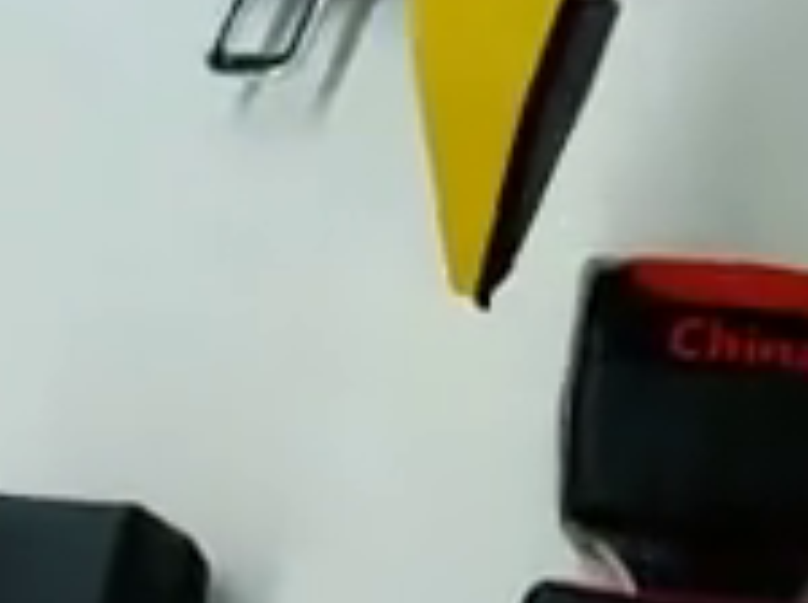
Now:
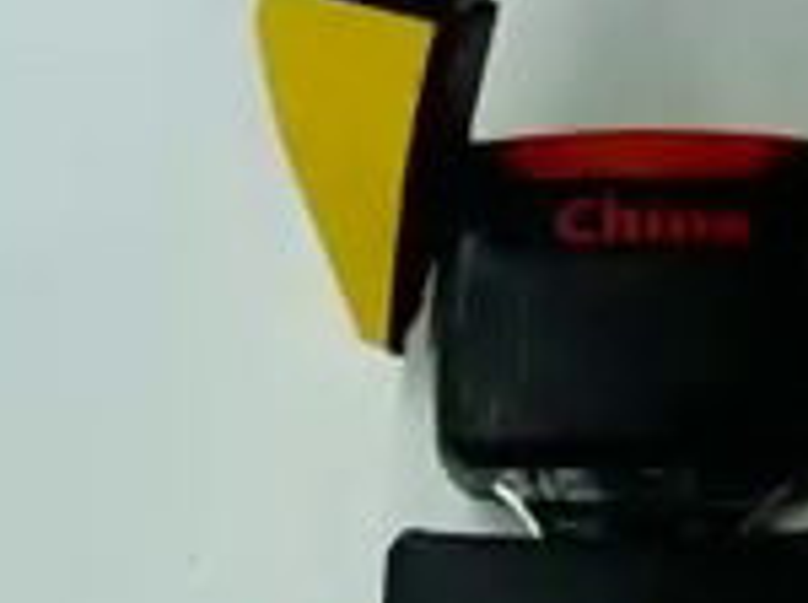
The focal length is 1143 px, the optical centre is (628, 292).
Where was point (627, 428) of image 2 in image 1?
moved
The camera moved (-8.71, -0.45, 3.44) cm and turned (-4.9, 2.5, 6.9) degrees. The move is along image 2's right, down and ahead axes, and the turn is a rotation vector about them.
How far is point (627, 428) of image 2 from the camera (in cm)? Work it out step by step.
Match in image 1: it moved, so can't triangulate
Depth by eye ≈ 12.9 cm
